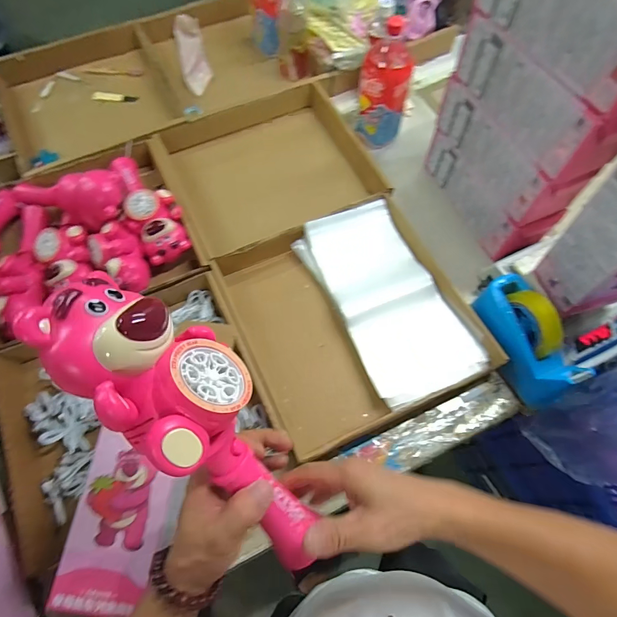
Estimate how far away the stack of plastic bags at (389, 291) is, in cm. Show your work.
Opposite edges: (338, 212), (444, 390)
True span ≈ 37.0 cm
Span in pixels = √((444 − 338)² + (390 − 212)²) = 207 px
Focal length ≈ 370 px
Distance = focal length × true span / span in pixels = 370 × 37.0 / 207 = 66.1 cm
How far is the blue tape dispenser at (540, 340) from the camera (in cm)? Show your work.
Opposite edges: (492, 279), (562, 393)
True span ≈ 21.0 cm
Span in pixels = √((562 − 492)² + (393 − 279)²) = 134 px
Distance = focal length × true span / span in pixels = 370 × 21.0 / 134 = 58.0 cm
